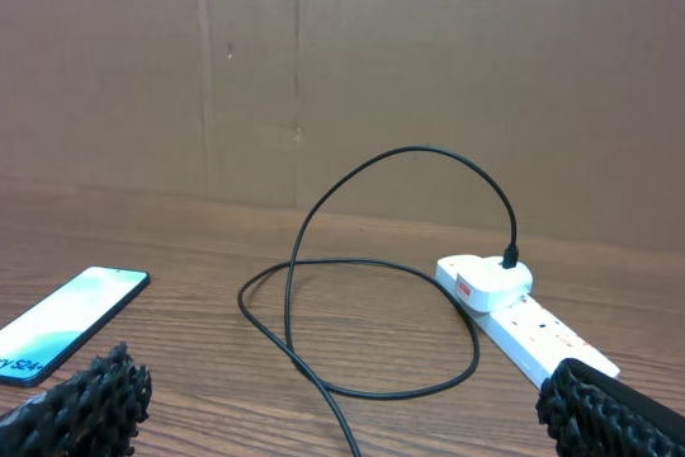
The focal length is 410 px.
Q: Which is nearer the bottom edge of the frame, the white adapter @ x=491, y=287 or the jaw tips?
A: the jaw tips
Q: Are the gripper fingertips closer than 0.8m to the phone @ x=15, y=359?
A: yes
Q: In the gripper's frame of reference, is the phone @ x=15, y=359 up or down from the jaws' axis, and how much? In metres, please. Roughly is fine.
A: down 0.16m
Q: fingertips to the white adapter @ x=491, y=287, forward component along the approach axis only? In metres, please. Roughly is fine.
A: approximately 0.25m
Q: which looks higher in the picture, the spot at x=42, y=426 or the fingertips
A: the fingertips
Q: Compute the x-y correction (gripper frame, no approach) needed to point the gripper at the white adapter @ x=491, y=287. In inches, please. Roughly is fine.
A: right 5in; down 5in
